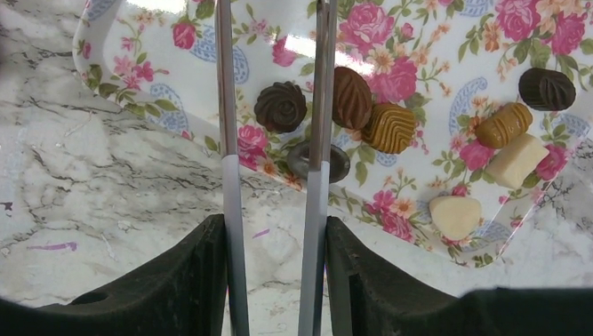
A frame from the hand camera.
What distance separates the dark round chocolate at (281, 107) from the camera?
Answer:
8.2 inches
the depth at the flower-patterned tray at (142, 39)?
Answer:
7.7 inches
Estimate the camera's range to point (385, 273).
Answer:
3.5 inches
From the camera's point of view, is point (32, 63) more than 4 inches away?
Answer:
yep
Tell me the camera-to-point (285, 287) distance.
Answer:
10.4 inches
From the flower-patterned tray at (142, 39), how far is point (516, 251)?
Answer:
11.8 inches
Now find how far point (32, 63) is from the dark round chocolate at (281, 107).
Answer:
5.0 inches
